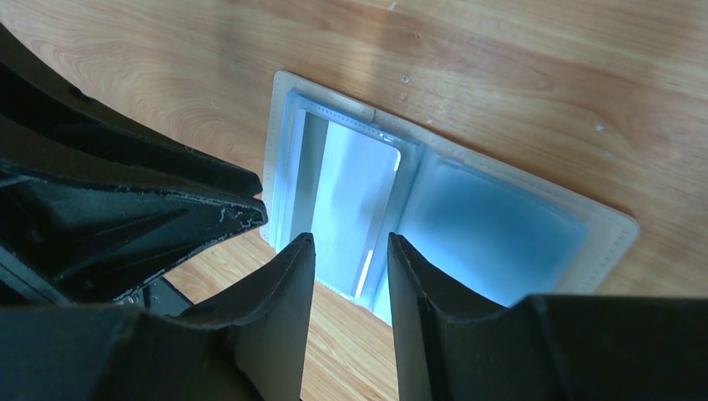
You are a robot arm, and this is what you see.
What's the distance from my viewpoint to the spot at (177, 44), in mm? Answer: 215 millimeters.
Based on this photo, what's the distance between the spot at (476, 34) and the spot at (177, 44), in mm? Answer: 179 millimeters.
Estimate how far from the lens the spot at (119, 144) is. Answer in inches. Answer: 5.5 inches.
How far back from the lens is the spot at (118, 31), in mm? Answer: 247 millimeters.
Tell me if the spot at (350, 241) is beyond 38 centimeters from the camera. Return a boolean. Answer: False
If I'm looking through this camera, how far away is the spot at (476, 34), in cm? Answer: 12.2 centimeters.
